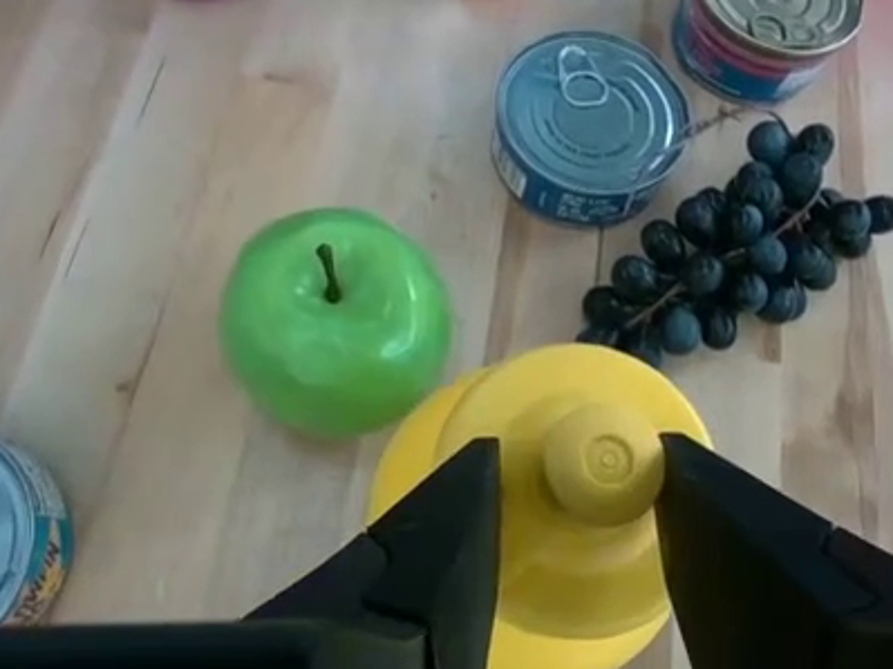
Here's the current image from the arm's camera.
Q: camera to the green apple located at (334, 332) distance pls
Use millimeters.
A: Roughly 234 millimeters.
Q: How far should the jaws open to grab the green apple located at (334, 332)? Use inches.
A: Something like 3 inches.
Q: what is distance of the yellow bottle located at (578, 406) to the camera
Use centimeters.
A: The yellow bottle located at (578, 406) sits about 11 centimeters away.
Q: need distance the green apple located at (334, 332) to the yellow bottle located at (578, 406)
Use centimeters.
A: Close to 14 centimeters.
